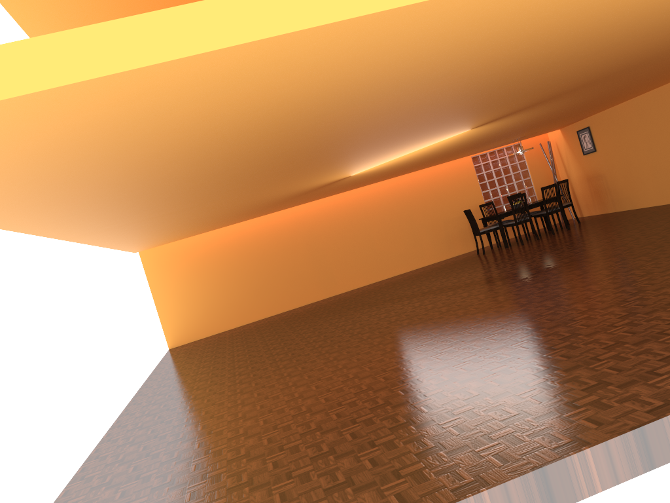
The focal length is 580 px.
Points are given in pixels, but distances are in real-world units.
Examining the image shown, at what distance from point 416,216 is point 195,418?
7.17 meters

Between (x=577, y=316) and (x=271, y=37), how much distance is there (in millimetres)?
3016

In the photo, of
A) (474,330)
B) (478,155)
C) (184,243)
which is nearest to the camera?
(474,330)

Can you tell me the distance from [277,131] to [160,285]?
7093 millimetres

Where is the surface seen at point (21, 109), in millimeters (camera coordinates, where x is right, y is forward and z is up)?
(-1036, 1920, 471)

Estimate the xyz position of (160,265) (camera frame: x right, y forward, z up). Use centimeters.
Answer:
(-299, 996, -24)

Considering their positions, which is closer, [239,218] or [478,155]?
[239,218]

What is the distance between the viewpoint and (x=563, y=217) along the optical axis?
9.58 metres

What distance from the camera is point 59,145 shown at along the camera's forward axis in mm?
2444

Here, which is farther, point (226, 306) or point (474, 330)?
point (226, 306)

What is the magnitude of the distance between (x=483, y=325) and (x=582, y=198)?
24.2ft

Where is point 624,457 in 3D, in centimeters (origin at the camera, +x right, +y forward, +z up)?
(107, 214, -76)

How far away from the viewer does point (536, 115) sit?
7117 mm

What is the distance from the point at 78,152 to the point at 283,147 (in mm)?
1655

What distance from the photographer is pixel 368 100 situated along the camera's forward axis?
133 inches

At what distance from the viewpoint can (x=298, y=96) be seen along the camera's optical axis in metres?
2.83

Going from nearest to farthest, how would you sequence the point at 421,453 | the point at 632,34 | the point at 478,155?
the point at 421,453
the point at 632,34
the point at 478,155

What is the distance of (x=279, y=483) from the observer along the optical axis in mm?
2671

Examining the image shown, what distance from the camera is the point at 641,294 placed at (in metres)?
4.06

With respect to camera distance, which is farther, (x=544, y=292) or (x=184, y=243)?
(x=184, y=243)

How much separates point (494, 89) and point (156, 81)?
2.98 metres

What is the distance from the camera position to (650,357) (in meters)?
2.82

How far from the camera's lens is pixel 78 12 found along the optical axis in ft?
20.9
